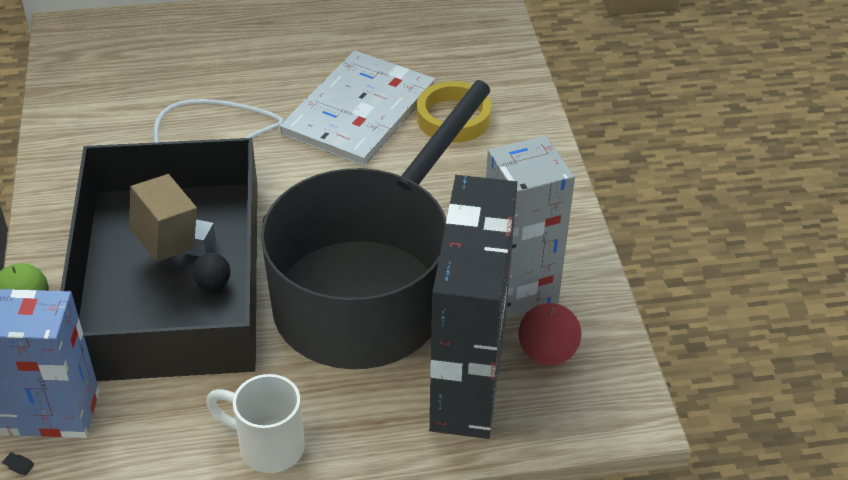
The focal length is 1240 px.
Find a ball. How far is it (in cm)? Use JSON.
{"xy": [211, 271], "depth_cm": 137.9}
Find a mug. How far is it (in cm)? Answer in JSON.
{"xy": [264, 408], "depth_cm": 126.4}
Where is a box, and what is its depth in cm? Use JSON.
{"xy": [162, 217], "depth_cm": 135.2}
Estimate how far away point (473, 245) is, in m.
1.17
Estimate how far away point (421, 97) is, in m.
1.63
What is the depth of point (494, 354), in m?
1.17
